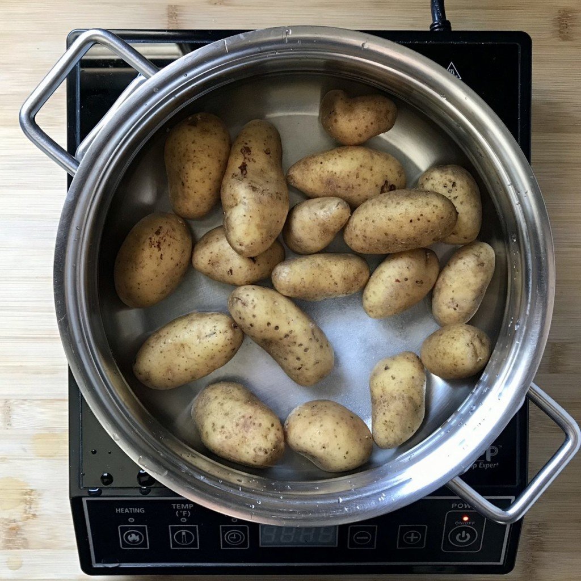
[request] Check whether the width of the yellow potato at <255, 190> is under 1 inch.
[reply] no
[request] Judging by the image, how wide do you think the heart-shaped potato at <356, 117> is? Don't use digits.
[reply] one inch
[request] How wide is the pot rim at <438, 444>, so I know how far to open the claw? Don't use digits.
[reply] eleven inches
[request] What is the maximum extent of the potato with dark eye at <348, 174>? Don't use digits.
[reply] three inches
[request] Give me the longest visible dimension of the heart-shaped potato at <356, 117>. Don't use digits.
[reply] two inches
[request] I'm wondering whether the potato with dark eye at <348, 174> is less wide than 3.2 inches.
[reply] yes
[request] Along whichever side is longest, how long is the cooktop control panel at <289, 546>? Don't use digits.
[reply] ten inches
[request] How long is the yellow potato at <255, 190>? Don't use digits.
[reply] three inches
